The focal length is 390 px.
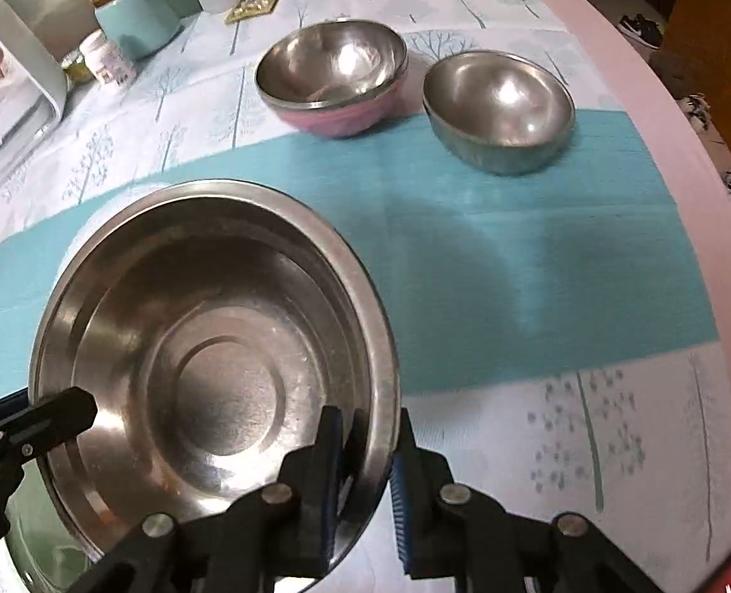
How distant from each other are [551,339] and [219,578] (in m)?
0.232

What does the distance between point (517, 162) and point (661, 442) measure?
0.216 metres

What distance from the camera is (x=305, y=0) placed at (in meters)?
0.425

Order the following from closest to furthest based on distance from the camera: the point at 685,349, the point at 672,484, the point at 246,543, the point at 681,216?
the point at 246,543
the point at 672,484
the point at 685,349
the point at 681,216

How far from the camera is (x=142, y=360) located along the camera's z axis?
0.517 feet

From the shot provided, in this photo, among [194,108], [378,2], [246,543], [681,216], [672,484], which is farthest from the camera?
[378,2]

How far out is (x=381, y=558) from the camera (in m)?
0.197

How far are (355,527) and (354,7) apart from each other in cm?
53.2

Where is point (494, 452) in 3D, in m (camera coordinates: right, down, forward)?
(0.078, 0.093, 0.211)

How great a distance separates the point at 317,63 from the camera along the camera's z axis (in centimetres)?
28.9

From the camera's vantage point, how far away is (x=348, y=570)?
196mm

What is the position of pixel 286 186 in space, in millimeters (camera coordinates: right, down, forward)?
(-64, -89, 300)

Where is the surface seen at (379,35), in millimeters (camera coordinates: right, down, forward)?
(12, -216, 267)

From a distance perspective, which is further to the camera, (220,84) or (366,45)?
(220,84)

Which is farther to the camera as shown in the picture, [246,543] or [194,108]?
[194,108]

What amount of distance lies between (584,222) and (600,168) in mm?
62

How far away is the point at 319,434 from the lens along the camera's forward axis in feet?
0.328

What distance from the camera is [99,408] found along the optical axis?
5.45 inches

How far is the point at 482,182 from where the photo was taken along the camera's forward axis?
0.276 metres

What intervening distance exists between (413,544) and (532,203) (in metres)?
0.260

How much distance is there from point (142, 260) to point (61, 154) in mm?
462

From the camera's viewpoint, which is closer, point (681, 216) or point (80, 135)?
point (681, 216)

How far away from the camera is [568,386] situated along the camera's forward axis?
21.7cm
